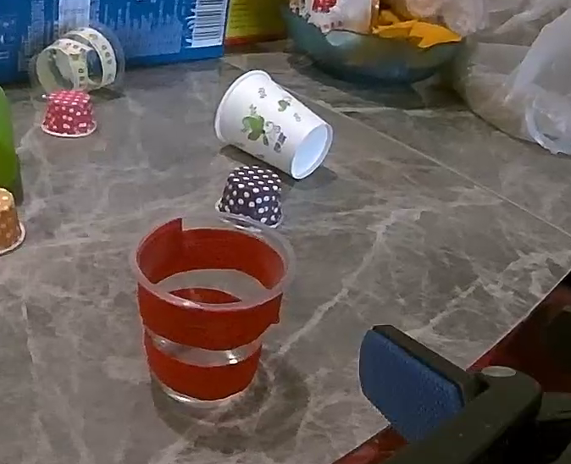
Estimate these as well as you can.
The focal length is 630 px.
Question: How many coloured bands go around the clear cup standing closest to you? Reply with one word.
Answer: Two

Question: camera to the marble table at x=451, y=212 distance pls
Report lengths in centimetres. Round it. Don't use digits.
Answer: fifty-two centimetres

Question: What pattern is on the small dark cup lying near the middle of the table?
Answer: It is covered in white polka dots.

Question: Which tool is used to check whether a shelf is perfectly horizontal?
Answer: A spirit level

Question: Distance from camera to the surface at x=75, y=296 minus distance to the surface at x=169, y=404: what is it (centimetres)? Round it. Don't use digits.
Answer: five centimetres

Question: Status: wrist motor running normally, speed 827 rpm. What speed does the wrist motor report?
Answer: 827 rpm

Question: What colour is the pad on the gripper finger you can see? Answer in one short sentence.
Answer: The pad on the visible finger is blue.

